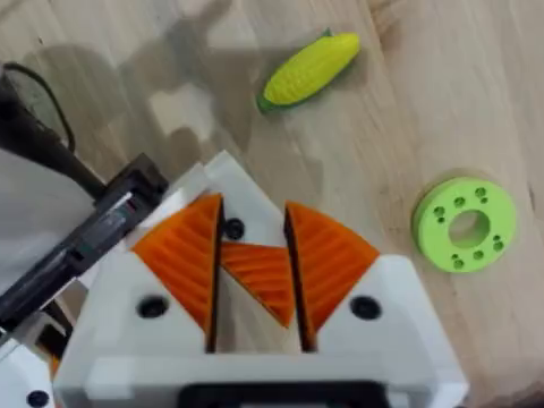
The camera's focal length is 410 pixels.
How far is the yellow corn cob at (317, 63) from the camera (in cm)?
31.3
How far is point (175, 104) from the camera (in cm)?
34.6
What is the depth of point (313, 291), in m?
0.125
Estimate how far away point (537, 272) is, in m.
0.409
